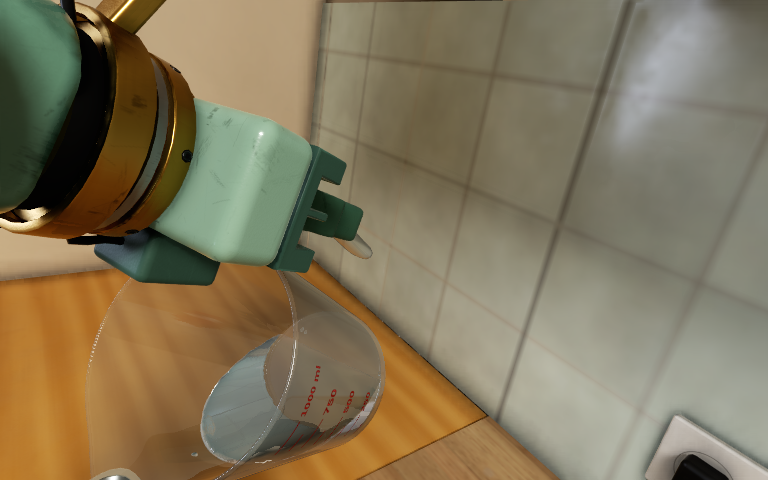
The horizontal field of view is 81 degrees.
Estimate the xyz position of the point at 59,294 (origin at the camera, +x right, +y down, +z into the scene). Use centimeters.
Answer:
(-55.0, 9.2, 75.6)

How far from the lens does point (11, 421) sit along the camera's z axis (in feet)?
1.678

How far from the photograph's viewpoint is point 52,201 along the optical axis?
12.9 cm

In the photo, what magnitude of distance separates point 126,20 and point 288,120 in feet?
2.822

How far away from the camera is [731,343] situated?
40.0 cm

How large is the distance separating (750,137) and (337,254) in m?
0.715

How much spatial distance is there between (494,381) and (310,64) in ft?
2.353

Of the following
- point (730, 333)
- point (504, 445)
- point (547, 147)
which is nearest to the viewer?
point (730, 333)

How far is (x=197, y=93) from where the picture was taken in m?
0.834

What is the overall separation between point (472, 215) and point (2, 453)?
61.3 cm

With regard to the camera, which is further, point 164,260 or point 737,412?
point 737,412

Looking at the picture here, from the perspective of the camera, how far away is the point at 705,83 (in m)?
0.397

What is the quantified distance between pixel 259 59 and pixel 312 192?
81.8 centimetres

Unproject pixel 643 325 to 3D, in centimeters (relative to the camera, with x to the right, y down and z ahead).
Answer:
(26.7, 8.8, 45.9)

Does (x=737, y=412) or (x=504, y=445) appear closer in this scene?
(x=737, y=412)

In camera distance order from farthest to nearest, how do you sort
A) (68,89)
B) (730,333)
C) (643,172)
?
(643,172) > (730,333) > (68,89)

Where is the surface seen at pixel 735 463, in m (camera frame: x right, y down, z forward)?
(0.314, 0.199, 0.398)

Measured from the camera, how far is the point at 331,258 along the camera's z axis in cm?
97.4

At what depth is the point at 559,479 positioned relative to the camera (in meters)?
0.557

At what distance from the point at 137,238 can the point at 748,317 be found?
0.470 m

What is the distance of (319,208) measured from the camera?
21.9 cm

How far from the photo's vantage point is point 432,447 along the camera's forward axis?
573 millimetres

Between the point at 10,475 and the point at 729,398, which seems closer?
the point at 729,398
